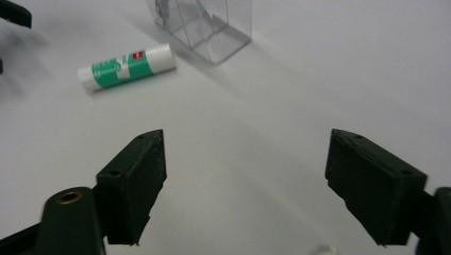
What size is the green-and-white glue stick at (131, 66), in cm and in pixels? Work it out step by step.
Real span ≈ 9.5 cm
Endpoints: (81, 81), (173, 55)
Apparent span = √((173 - 81)² + (81 - 55)²) = 96 px
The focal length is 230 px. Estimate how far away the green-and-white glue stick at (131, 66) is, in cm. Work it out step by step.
Depth = focal length · real span / apparent span = 230 · 9.5 / 96 = 22.8 cm
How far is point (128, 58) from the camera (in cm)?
23.0
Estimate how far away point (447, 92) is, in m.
0.20
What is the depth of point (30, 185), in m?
0.20
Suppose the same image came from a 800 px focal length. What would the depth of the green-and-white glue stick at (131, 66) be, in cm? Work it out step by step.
Depth = focal length · real span / apparent span = 800 · 9.5 / 96 = 79.2 cm
